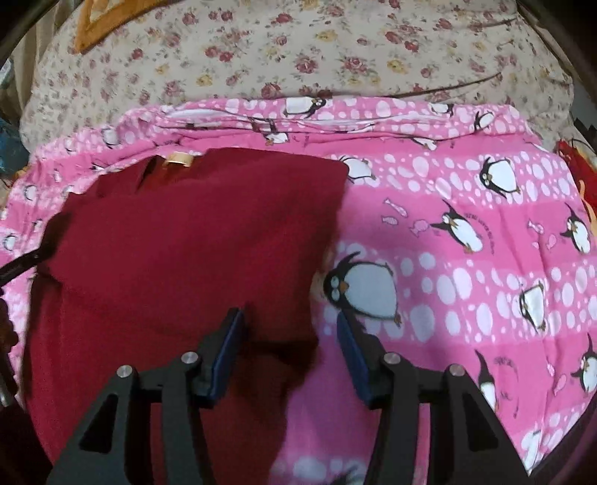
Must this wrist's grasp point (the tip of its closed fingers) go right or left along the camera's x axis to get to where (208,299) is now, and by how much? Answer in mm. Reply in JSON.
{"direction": "left", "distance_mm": 50}

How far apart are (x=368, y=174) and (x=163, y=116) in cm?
29.1

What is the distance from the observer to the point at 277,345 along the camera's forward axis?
0.116 meters

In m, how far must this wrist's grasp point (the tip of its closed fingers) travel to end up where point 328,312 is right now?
0.024

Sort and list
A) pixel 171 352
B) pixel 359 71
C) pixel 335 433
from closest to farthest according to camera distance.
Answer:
pixel 335 433, pixel 171 352, pixel 359 71

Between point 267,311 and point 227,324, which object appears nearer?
point 227,324

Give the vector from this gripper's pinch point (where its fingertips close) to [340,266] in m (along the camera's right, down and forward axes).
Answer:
(0.034, -0.029, 0.020)

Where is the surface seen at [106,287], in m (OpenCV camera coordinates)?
(-0.144, 0.026, 0.138)

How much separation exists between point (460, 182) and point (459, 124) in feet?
0.309

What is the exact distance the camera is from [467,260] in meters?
0.140

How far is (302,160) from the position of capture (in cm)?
17.7

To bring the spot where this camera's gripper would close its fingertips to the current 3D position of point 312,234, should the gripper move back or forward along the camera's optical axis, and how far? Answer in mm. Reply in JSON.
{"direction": "forward", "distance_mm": 21}

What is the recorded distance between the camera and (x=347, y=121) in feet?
0.737

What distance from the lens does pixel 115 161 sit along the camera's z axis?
0.292 metres

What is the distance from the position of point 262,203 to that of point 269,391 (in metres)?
0.120

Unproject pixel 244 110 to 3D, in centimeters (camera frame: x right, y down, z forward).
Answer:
(-5.4, -17.8, 23.7)

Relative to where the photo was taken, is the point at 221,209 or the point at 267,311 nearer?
the point at 267,311

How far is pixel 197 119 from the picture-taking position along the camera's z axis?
24.0 centimetres

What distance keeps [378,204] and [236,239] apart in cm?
12.0

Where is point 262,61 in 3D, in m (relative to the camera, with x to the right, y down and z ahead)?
(-0.034, -0.254, 0.219)

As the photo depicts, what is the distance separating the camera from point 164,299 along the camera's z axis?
13.3 cm

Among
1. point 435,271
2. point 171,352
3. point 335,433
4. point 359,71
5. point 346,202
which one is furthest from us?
point 359,71

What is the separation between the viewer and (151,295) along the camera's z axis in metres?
0.134

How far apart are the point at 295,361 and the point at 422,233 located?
0.134 meters

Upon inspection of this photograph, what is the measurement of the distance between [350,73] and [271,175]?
0.192 metres

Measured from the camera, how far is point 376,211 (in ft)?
0.575
